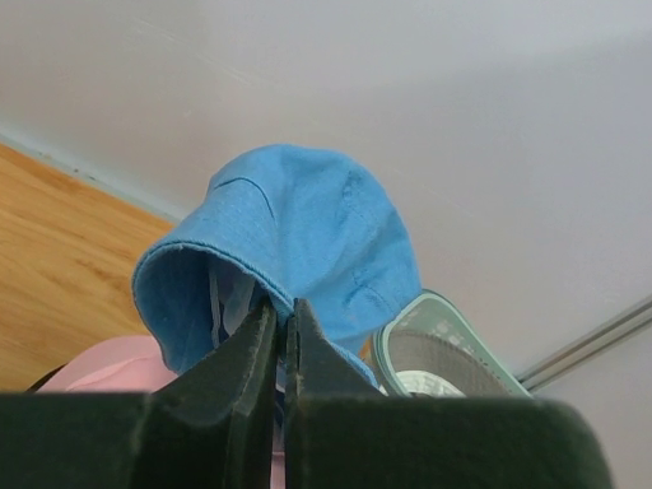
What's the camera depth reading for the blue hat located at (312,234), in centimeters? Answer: The camera is 18.7 cm from the blue hat located at (312,234).
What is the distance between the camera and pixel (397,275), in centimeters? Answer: Close to 21.4 cm.
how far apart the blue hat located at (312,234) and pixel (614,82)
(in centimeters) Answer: Around 56.9 cm, point to point.
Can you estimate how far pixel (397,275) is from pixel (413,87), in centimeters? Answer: Around 44.8 cm, point to point.
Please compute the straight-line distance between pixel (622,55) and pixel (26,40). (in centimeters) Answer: 69.9 cm
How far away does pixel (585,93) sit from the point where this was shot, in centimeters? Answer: I'd estimate 60.6 cm.
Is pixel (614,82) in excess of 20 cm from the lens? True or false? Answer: True
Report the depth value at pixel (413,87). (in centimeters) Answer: About 60.6 cm.
